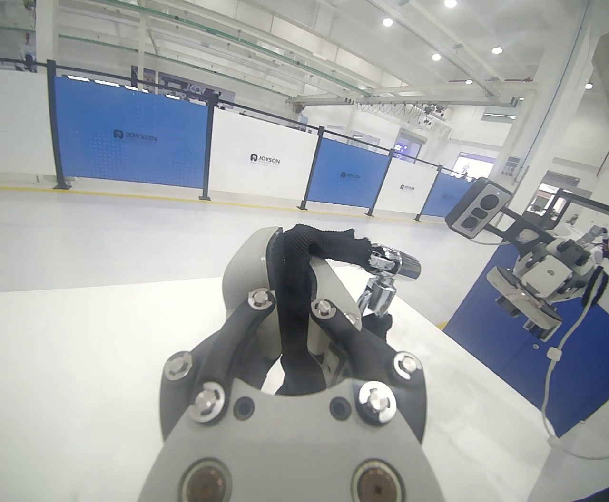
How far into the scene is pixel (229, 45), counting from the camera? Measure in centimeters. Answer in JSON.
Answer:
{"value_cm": 468.2}
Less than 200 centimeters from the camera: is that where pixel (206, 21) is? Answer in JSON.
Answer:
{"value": false}
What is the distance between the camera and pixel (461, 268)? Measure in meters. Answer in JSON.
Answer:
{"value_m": 2.974}
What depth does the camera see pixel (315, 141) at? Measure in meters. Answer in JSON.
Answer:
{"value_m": 3.110}
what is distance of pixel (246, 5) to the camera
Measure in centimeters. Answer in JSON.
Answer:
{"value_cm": 383.6}
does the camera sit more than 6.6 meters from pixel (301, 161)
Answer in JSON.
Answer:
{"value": false}
